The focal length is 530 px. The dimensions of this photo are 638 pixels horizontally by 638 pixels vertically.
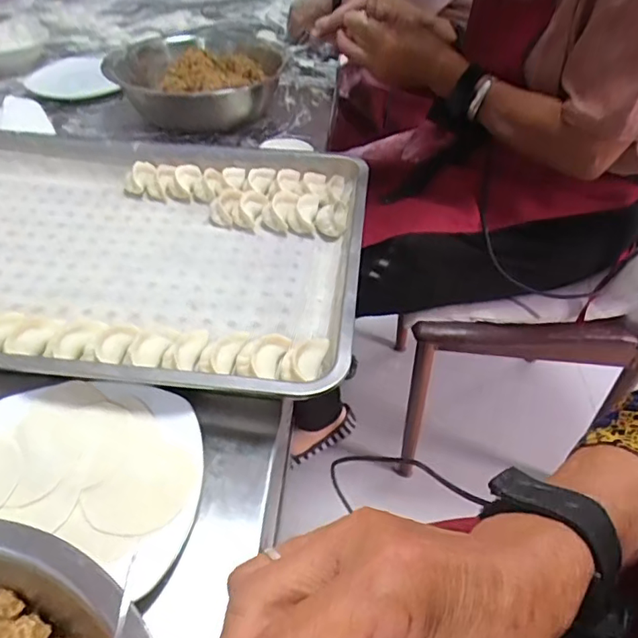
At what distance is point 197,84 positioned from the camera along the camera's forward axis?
2.479 feet

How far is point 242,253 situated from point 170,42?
19.05 inches

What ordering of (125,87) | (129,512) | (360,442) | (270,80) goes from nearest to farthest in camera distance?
(129,512) → (125,87) → (270,80) → (360,442)

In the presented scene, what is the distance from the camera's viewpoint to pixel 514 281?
75.5cm

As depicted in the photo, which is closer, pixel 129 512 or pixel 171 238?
pixel 129 512

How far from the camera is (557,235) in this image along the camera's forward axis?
70.5 centimetres

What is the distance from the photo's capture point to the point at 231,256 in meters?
0.589

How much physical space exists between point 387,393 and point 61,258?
77.6 centimetres

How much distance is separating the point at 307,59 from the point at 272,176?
54.4 cm

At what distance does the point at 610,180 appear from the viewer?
0.672 meters

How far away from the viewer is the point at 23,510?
1.153ft

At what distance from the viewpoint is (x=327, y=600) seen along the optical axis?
16.7 centimetres

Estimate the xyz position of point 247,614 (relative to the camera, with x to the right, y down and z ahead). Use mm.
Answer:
(-24, 99, 179)

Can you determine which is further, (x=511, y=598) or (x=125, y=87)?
(x=125, y=87)

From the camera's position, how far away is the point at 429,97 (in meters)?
0.768

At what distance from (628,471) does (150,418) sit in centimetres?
31.8

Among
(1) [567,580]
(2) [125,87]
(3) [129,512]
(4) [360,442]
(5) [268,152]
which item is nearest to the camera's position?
(1) [567,580]

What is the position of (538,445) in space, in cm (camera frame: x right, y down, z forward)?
(43.1, 24.9, 104.7)

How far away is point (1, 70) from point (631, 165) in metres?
1.092

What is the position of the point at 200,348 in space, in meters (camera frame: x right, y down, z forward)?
(-0.103, 0.026, 0.461)

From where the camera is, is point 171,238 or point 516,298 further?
point 516,298

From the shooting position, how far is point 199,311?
1.716 ft

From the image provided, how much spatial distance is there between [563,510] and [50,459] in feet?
1.100
